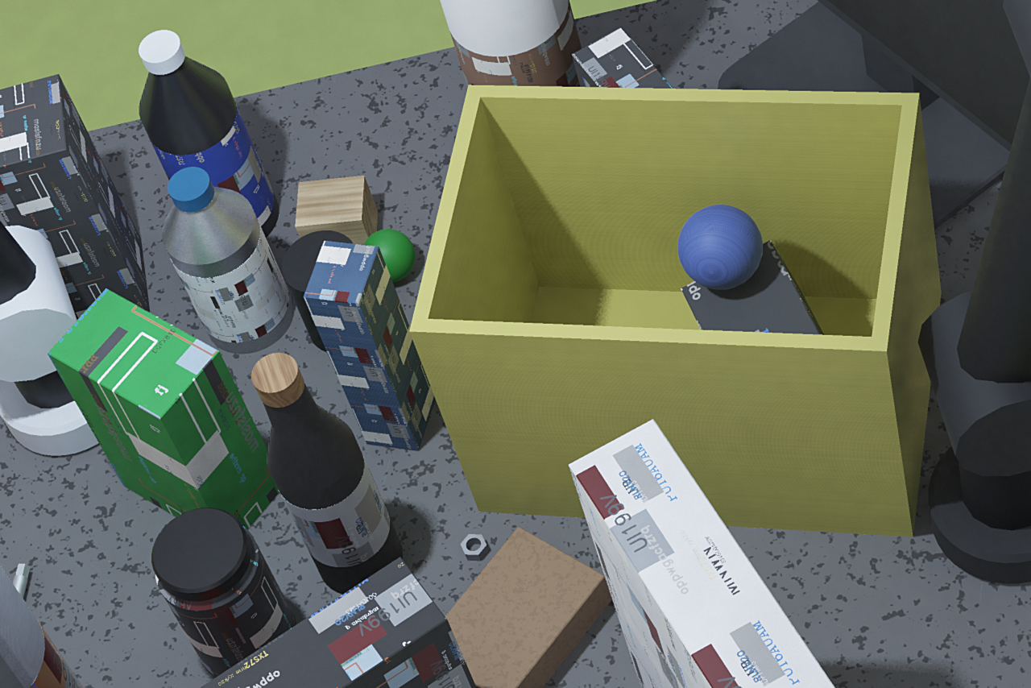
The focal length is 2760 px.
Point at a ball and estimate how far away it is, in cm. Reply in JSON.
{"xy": [720, 246], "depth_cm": 181.6}
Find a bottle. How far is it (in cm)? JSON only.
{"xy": [200, 125], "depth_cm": 197.5}
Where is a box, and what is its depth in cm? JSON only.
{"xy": [67, 194], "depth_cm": 195.0}
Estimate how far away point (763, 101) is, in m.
1.790
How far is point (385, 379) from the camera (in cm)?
188.1
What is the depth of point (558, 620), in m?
1.817
